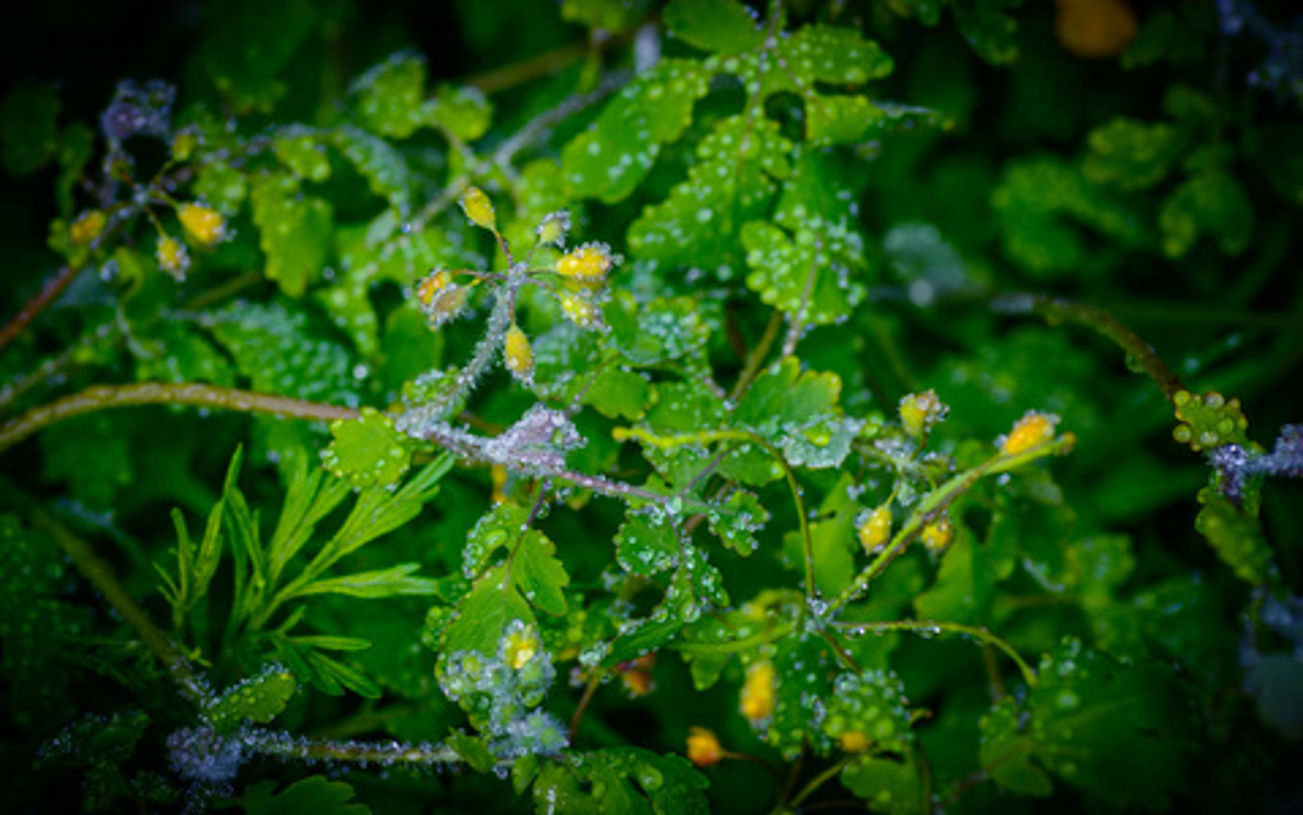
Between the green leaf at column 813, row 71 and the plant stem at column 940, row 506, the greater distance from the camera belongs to the green leaf.
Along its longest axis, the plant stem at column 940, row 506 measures 2.2 in.
